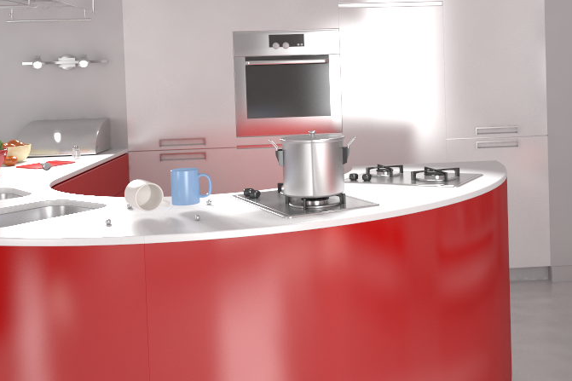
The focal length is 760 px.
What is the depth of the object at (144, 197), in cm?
214.2
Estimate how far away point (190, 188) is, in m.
2.19
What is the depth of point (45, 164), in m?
3.51
